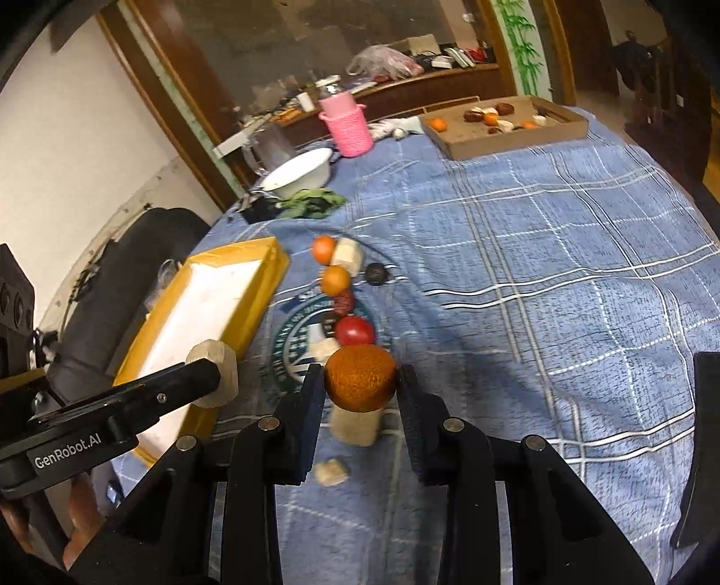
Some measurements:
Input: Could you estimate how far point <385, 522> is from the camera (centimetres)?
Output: approximately 13.2 cm
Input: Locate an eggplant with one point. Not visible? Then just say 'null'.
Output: null
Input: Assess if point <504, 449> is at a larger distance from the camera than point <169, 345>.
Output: no
